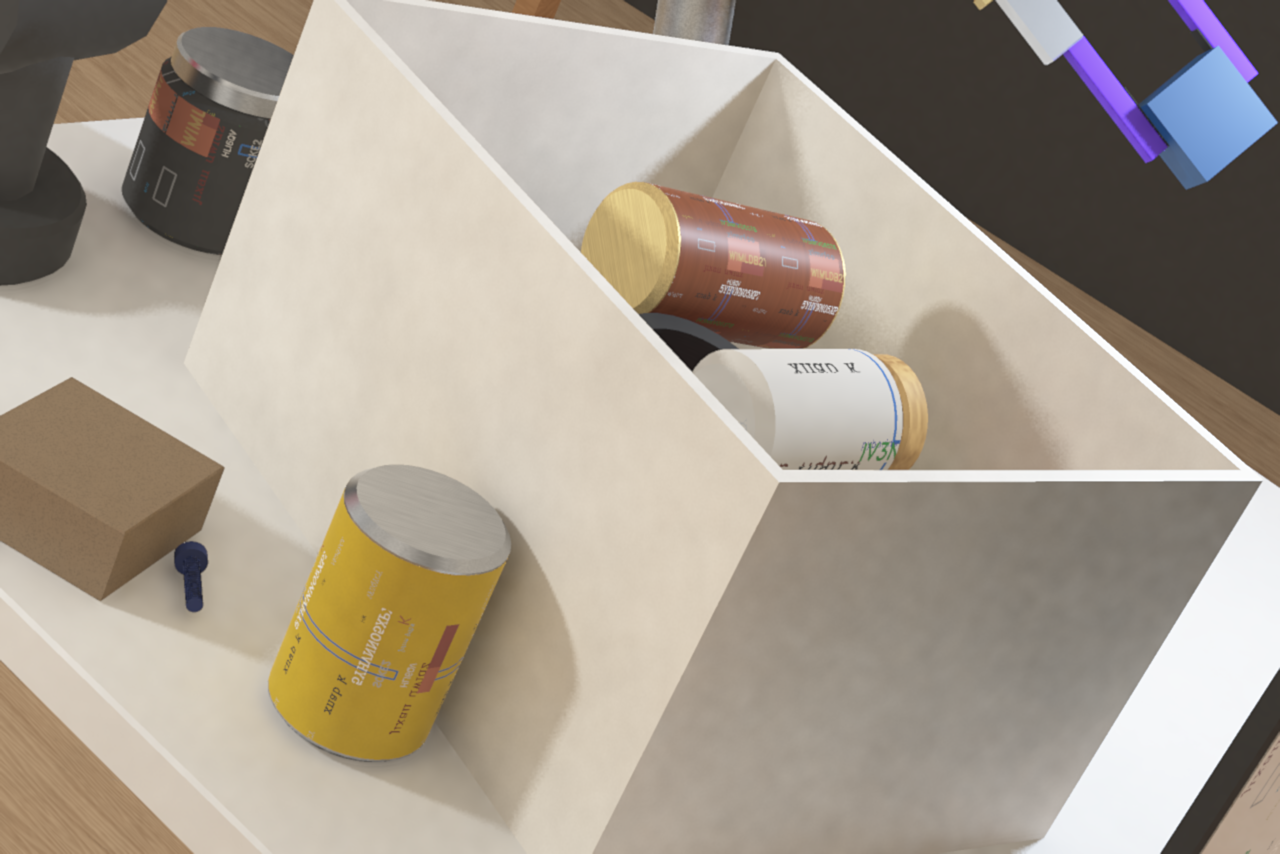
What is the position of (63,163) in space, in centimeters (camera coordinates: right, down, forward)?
(-31.3, -14.3, 131.7)

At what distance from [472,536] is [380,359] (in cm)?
14.2

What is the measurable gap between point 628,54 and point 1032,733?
41.8 cm

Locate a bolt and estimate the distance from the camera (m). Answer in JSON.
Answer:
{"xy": [191, 571], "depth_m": 1.085}

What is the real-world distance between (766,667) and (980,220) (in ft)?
11.126

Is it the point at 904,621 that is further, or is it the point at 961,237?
the point at 961,237

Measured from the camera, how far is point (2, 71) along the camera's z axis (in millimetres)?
1199

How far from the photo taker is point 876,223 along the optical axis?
4.207 ft

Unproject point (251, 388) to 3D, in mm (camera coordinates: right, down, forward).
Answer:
(-193, -19, 1206)

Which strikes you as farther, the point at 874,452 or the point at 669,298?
the point at 669,298

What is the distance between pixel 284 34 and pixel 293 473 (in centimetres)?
270.4

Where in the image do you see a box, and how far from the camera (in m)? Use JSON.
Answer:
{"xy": [97, 488], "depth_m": 1.062}

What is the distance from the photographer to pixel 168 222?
1.356 m

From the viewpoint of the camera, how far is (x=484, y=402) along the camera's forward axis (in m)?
1.055

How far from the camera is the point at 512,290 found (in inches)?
40.95

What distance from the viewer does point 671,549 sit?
3.141ft

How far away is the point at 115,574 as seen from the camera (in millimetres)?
1057

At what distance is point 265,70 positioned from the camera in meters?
1.354

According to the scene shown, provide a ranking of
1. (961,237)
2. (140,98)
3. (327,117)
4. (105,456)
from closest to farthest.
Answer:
1. (105,456)
2. (327,117)
3. (961,237)
4. (140,98)
